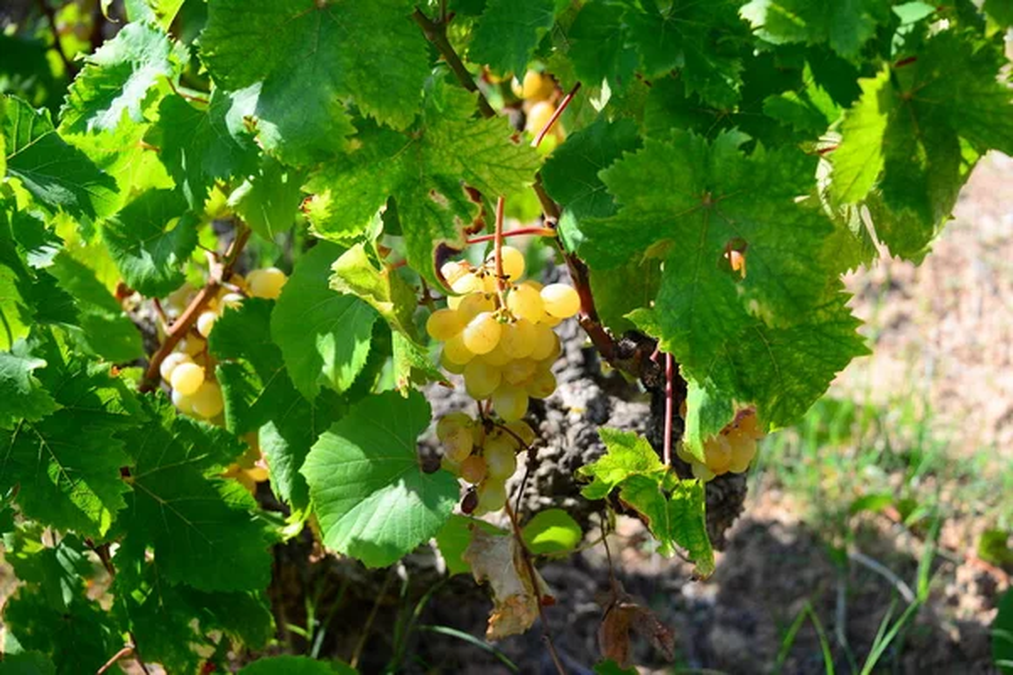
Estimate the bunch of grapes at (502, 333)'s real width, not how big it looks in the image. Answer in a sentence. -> That'd be about 8.9 cm.
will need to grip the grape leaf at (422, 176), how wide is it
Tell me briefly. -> Looks like 11.3 cm.
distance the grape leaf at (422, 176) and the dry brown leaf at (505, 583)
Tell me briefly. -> Around 26.7 cm.
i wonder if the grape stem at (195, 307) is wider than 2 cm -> no
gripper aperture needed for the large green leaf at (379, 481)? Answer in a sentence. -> My estimate is 9.7 cm.
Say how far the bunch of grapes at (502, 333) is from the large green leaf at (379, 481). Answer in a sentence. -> The distance is about 12.2 cm.
